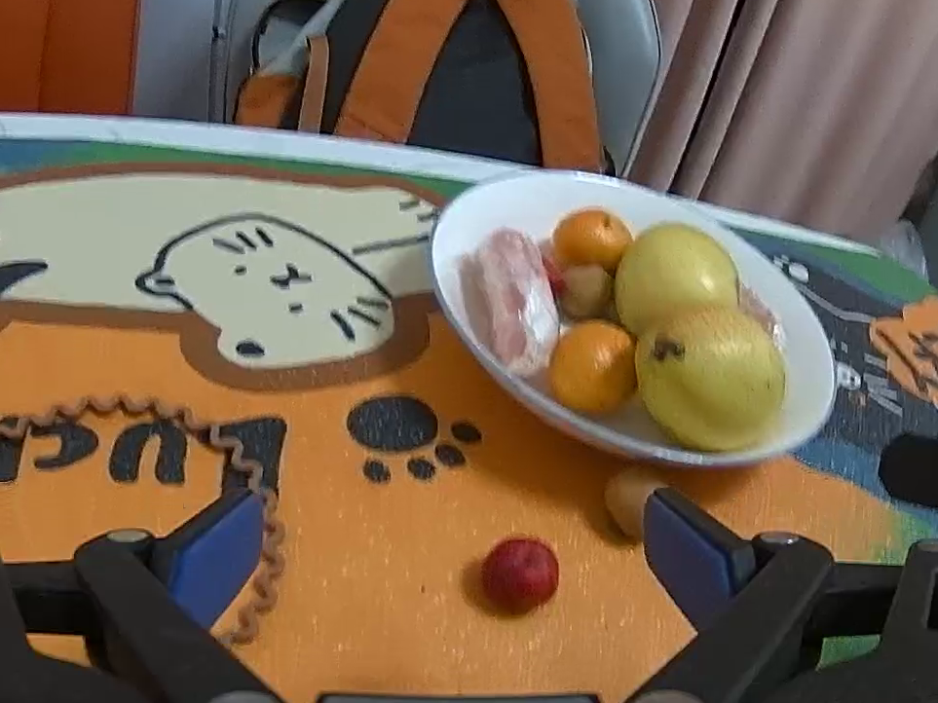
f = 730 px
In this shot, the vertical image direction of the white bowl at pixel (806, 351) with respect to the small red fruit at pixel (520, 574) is up.
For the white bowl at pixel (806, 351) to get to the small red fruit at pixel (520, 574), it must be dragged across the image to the left.
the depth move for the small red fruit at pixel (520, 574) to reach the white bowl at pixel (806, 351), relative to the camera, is farther
